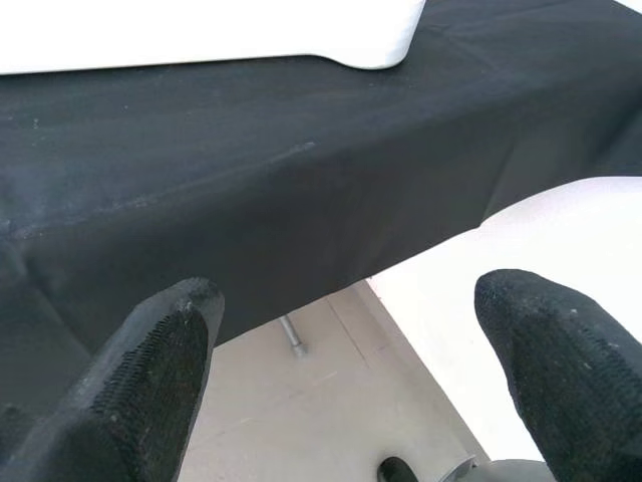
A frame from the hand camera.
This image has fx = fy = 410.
### Which is closer to the camera if you compare pixel 109,267 and pixel 362,404?
pixel 109,267

### Depth of pixel 437,360 from the viewer?
0.813 m

### Please estimate how far pixel 153,132 lies from pixel 109,267.
0.064 m

### What is the depth value of pixel 330,374?
0.878 m

### Find the real distance, not the image one, between pixel 362,404 and pixel 282,179.
0.762 m

### For this image, determine the depth of pixel 348,118.
0.211 m

